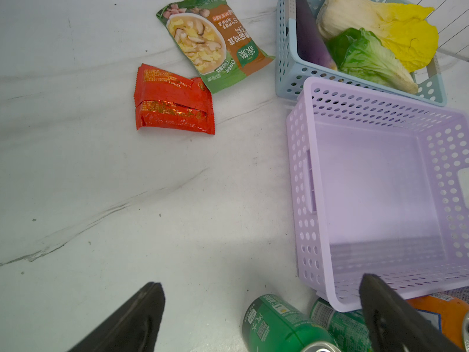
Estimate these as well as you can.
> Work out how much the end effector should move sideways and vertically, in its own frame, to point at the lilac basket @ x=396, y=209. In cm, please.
Right 26.7 cm; down 12.2 cm
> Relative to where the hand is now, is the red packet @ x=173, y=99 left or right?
Left
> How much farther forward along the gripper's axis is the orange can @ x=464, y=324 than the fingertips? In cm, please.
5.0 cm
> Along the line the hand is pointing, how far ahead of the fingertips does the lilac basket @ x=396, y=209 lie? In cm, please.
23.0 cm
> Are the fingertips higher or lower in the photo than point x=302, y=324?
Higher
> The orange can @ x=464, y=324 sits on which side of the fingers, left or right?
Right
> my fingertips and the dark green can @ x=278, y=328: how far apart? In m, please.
0.118 m
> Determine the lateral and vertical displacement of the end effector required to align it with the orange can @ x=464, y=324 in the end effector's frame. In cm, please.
Right 21.5 cm; down 12.3 cm
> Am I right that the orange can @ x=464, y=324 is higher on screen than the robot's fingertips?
No
